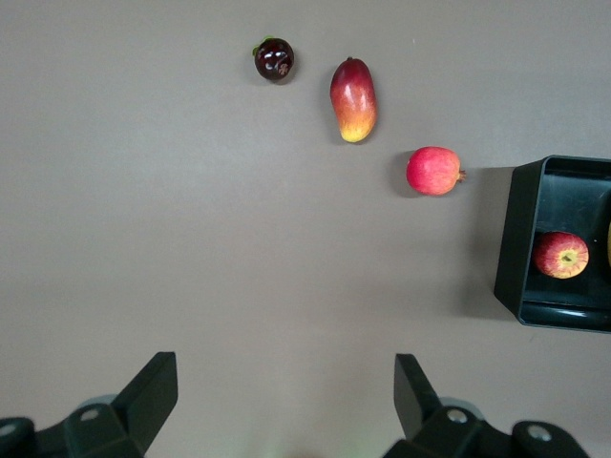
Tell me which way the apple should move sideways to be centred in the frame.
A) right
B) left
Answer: B) left
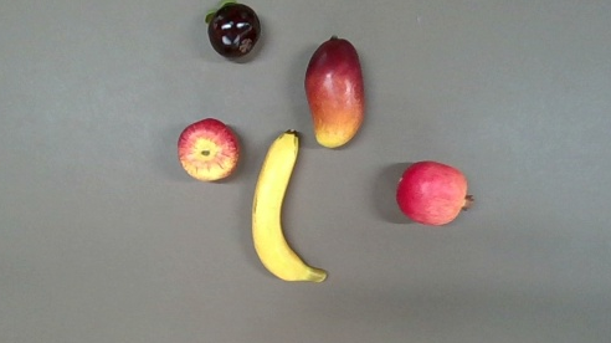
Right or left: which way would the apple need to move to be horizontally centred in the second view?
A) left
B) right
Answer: B) right
